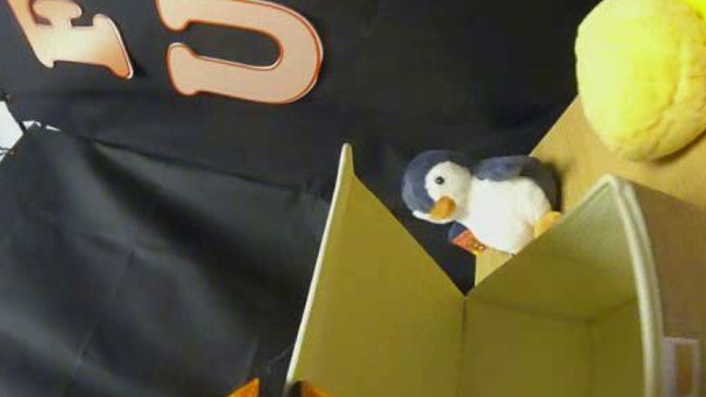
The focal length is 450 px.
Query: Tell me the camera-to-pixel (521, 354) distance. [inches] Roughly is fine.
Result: Approximately 13 inches.
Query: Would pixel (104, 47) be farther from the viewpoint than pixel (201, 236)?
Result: No.
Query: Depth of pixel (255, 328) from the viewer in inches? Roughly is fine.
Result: Approximately 36 inches.
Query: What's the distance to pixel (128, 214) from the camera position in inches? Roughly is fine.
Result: Approximately 39 inches.
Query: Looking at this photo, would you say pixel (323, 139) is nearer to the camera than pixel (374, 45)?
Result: No.
